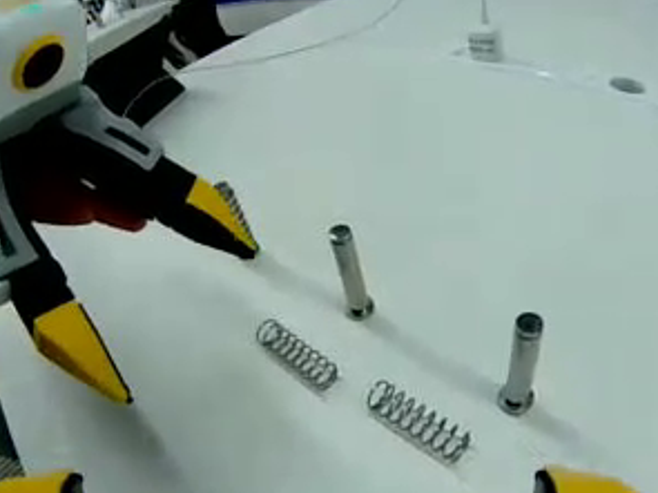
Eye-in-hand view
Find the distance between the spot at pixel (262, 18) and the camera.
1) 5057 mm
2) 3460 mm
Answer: 2)
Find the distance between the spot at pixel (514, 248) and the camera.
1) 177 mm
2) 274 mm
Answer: 2)
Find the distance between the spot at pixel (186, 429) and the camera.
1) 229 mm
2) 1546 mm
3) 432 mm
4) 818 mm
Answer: 1)
